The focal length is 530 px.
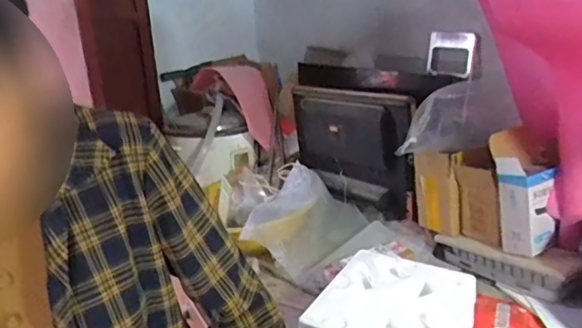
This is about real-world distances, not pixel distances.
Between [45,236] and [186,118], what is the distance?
3.028 ft

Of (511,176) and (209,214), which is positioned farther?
(511,176)

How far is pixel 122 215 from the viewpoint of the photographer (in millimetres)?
665

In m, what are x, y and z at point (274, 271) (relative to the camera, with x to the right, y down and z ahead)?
(-0.036, 0.237, 1.158)

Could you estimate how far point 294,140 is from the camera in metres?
1.585

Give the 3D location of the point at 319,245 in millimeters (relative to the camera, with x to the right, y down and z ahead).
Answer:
(65, 190, 1226)

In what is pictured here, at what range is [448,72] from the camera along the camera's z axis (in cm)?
121.4

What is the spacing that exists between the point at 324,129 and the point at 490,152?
46.6 cm

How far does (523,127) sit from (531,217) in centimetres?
19.6

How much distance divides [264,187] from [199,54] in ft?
2.478

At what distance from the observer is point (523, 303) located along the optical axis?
3.217 ft

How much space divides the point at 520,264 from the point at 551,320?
0.112 m

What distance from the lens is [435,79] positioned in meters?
1.245

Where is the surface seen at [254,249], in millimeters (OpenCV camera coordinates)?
(-81, 189, 1162)

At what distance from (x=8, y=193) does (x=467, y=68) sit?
0.928 m

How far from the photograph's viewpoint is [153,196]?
2.261 ft

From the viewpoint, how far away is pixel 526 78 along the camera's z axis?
928mm

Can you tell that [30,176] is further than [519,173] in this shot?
No

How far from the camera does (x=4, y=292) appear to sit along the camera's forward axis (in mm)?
613

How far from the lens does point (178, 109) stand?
197.9cm

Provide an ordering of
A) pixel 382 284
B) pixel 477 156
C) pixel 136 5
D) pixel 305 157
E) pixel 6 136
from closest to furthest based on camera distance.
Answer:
pixel 6 136 < pixel 382 284 < pixel 477 156 < pixel 305 157 < pixel 136 5

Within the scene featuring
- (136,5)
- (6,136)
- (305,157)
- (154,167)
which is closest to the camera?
(6,136)

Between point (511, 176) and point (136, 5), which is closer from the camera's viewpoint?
point (511, 176)
